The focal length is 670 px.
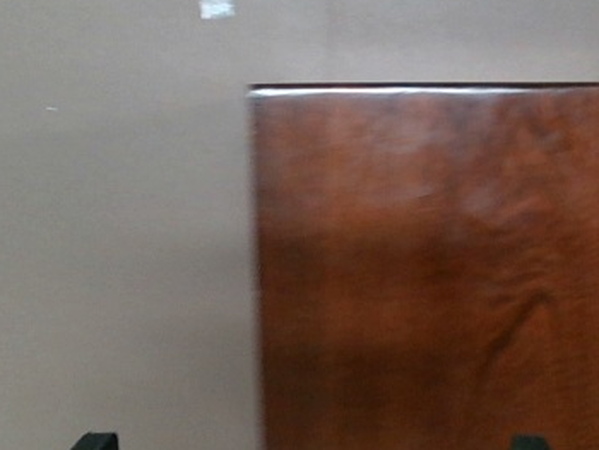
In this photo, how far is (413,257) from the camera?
0.356 m

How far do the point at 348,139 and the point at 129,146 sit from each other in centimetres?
28.2

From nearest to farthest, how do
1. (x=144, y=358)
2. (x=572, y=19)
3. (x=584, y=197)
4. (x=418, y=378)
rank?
(x=584, y=197) < (x=418, y=378) < (x=572, y=19) < (x=144, y=358)

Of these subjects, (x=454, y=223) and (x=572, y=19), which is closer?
(x=454, y=223)

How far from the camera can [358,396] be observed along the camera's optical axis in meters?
0.373

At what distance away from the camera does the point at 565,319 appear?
1.166 ft

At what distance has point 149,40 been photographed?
0.555m

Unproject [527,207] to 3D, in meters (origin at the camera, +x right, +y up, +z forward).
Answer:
(0.123, 0.009, 0.346)

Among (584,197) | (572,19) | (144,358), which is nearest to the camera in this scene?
(584,197)

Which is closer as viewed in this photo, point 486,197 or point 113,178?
point 486,197

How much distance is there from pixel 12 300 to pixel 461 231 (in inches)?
16.80

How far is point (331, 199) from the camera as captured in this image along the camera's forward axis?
354 mm

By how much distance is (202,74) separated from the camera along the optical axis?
1.826 ft

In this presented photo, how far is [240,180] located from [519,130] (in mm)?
284

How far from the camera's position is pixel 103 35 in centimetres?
55.8

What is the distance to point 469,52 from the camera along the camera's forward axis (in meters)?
0.534

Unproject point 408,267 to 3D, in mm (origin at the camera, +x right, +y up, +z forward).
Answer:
(59, -23, 358)

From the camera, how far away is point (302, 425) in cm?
37.9

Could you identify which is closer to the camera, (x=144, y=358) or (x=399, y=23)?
(x=399, y=23)

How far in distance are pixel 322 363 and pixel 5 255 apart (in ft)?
1.162

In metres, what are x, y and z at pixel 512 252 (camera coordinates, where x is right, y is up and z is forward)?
(0.116, -0.015, 0.351)

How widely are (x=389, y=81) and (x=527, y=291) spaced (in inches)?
9.85

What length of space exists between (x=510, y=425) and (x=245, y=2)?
0.380 metres
